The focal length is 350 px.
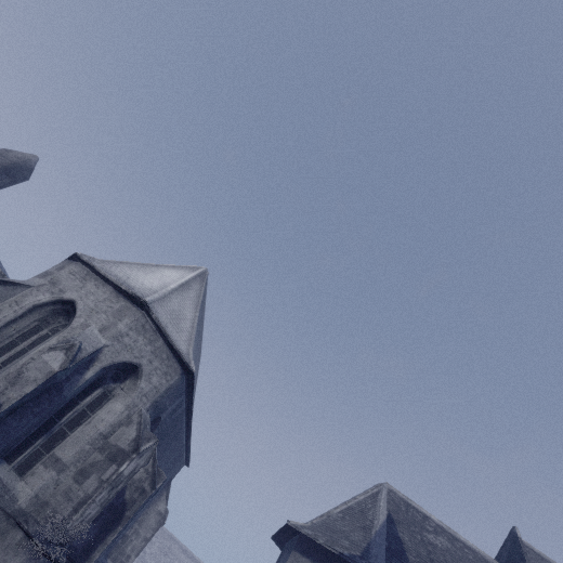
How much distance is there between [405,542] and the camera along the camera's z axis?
12822 millimetres

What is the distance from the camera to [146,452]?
9.05 meters

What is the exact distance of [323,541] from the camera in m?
11.9

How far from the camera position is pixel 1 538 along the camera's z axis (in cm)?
734

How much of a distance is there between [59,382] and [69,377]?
26cm

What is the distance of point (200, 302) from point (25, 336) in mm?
6038

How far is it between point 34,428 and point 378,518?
1286 centimetres

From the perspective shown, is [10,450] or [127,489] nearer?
[10,450]

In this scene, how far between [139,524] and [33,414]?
37.6ft

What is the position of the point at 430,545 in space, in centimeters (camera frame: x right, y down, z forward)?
(606, 1080, 1352)

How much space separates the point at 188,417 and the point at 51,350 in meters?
7.29

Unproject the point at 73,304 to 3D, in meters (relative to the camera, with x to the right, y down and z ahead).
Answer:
(-5.99, 0.73, 9.94)

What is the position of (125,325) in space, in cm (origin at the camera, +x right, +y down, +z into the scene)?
(-448, 131, 986)

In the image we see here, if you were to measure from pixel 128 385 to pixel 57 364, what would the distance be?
2.68 m

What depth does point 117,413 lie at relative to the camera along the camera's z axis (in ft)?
31.2

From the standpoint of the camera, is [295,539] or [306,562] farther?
[295,539]

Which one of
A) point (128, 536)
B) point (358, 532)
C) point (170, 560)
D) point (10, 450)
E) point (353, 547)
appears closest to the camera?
point (10, 450)

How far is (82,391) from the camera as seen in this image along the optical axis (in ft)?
30.6

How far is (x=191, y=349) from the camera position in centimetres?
1207

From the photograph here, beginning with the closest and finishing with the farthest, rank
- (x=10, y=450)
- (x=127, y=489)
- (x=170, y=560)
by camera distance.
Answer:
(x=10, y=450) → (x=127, y=489) → (x=170, y=560)

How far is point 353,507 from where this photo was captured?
14406 millimetres

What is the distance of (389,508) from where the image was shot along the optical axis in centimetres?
1445

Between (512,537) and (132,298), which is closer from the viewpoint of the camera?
(132,298)
